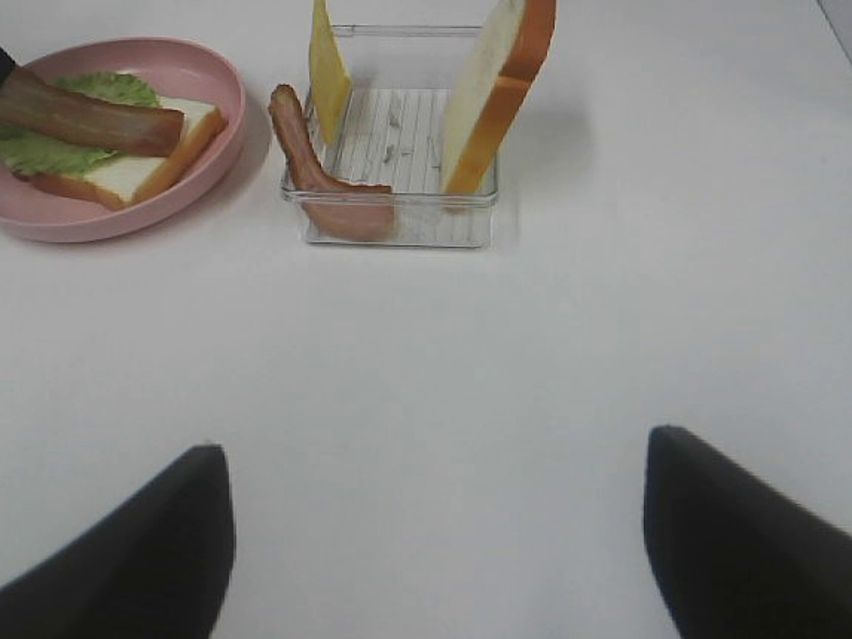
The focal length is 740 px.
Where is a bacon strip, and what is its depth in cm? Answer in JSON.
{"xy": [67, 116], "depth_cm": 49.8}
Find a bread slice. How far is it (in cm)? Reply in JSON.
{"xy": [510, 46], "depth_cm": 41.6}
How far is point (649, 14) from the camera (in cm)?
64.1
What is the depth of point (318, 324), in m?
0.44
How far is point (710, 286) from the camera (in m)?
0.45
